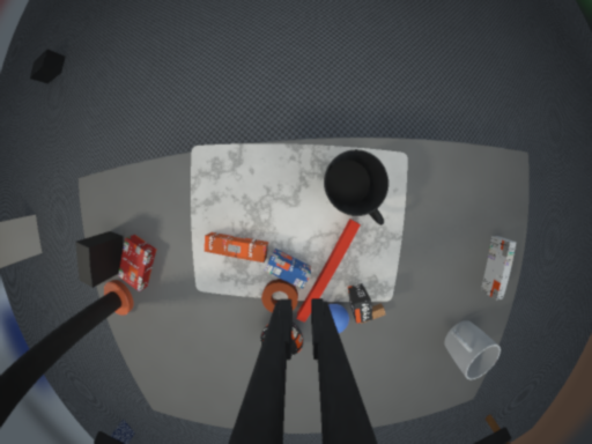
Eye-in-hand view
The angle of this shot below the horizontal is 80°.
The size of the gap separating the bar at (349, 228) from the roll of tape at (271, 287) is 12 mm.
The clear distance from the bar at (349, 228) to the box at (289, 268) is 22 mm.
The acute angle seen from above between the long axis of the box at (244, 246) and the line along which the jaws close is 10°.
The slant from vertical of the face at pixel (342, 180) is 90°.
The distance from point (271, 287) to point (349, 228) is 171 mm.
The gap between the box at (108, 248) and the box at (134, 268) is 11 mm.
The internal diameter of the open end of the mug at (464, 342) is 90 mm.
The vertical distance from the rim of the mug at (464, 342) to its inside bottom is 109 mm.
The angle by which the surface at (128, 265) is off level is 0°.
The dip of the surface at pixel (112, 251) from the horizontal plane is 90°.
